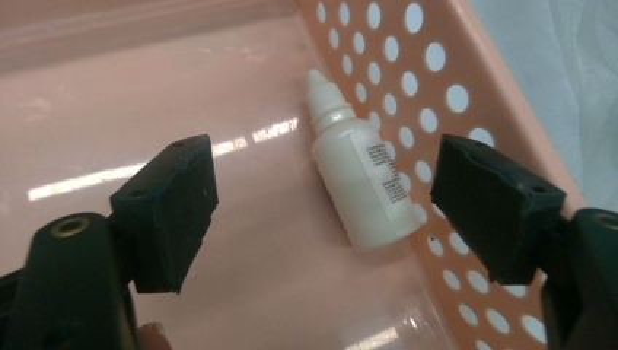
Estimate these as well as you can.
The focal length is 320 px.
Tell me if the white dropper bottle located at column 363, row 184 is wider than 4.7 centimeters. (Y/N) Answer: N.
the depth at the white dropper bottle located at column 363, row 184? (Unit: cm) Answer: 13 centimeters.
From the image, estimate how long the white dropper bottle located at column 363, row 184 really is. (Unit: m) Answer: 0.08 meters.
